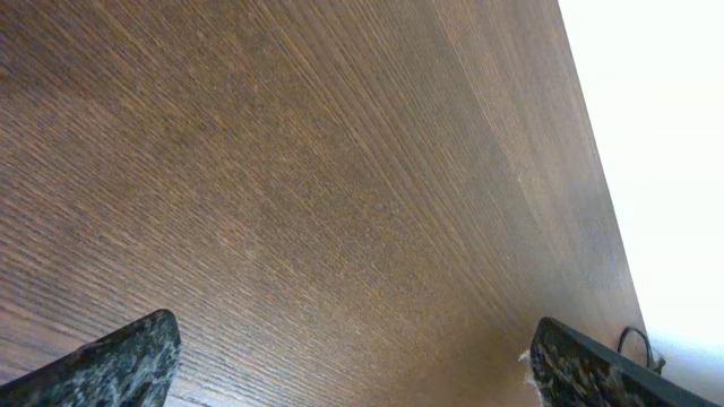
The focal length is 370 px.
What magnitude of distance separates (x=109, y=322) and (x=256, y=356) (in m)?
0.070

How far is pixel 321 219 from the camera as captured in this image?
0.201m

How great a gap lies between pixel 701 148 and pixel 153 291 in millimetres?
477

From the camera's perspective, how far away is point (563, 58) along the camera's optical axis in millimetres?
352

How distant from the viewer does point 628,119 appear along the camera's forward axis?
14.86 inches

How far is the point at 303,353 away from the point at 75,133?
5.86 inches

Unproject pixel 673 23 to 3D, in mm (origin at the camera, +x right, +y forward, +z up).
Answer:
(246, 288, 144)

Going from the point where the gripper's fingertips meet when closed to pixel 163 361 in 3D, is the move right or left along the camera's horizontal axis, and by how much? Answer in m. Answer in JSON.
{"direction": "left", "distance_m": 0.046}

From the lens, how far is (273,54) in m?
0.172

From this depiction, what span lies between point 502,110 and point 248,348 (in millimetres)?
254

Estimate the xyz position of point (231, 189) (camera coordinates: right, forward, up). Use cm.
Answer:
(-6.0, 16.8, 0.7)

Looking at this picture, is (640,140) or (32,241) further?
(640,140)

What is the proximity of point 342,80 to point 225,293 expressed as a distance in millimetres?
123

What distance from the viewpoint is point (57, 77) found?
12.5cm

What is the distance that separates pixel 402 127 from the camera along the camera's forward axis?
0.752 feet

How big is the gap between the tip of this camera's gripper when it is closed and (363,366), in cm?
15.7

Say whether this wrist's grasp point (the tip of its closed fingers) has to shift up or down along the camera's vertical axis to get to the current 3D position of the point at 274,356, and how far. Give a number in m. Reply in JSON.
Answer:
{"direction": "down", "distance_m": 0.046}

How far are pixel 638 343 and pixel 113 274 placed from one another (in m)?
0.853

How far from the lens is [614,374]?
68mm

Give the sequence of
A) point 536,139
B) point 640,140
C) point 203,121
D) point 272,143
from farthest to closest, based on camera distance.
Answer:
point 640,140, point 536,139, point 272,143, point 203,121

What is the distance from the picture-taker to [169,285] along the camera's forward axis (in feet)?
0.512

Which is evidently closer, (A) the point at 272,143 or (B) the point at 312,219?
(A) the point at 272,143

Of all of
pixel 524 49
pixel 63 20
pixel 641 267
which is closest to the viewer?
pixel 63 20

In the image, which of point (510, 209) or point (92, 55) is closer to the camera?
point (92, 55)

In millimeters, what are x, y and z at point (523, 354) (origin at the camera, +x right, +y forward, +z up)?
(167, 380, -156)

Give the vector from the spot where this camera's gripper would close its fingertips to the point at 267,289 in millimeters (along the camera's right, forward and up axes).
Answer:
(-47, 91, -10)

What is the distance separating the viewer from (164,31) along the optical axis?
14.3 cm
